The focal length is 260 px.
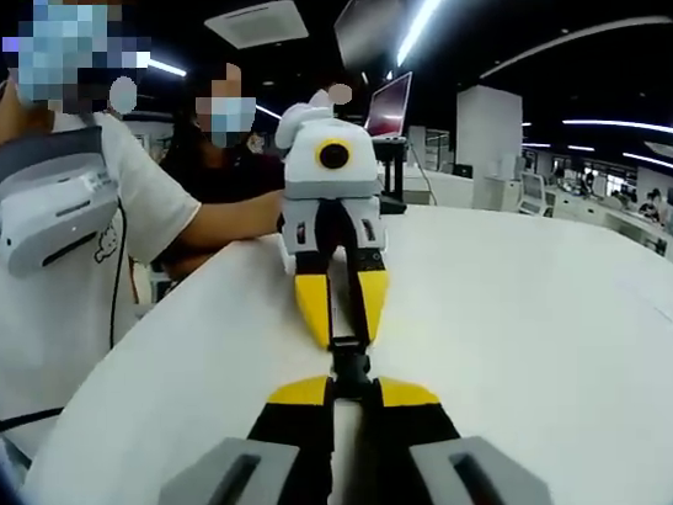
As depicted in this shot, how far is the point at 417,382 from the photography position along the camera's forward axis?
0.408ft

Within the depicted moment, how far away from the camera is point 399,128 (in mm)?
761

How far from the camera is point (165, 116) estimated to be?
450.9 cm

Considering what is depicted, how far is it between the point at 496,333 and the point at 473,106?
5.219 metres

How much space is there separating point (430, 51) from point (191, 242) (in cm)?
445.8

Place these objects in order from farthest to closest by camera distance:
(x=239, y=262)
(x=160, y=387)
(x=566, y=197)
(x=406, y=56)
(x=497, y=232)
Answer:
(x=406, y=56), (x=566, y=197), (x=497, y=232), (x=239, y=262), (x=160, y=387)

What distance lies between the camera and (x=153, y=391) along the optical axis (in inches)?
4.52

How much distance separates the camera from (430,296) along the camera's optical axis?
0.213m

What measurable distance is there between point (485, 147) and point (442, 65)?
1.686 meters

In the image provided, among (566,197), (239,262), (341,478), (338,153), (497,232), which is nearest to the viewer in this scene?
(341,478)

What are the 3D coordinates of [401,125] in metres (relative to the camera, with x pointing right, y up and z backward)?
(0.203, 0.414, -0.748)

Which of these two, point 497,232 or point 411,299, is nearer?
point 411,299

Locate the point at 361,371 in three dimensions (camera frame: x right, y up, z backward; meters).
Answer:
(0.012, -0.062, -0.125)

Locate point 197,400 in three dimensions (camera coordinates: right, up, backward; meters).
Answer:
(-0.084, -0.085, -0.118)

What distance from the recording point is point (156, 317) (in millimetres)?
184

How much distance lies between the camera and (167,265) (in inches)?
15.69

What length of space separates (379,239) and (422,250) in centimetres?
14.2

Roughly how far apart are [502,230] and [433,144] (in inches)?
210.07

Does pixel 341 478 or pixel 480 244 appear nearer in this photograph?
pixel 341 478

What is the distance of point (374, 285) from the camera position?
0.178 meters

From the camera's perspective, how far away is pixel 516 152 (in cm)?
368.6

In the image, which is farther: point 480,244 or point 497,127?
point 497,127

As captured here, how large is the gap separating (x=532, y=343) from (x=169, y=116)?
6931 millimetres
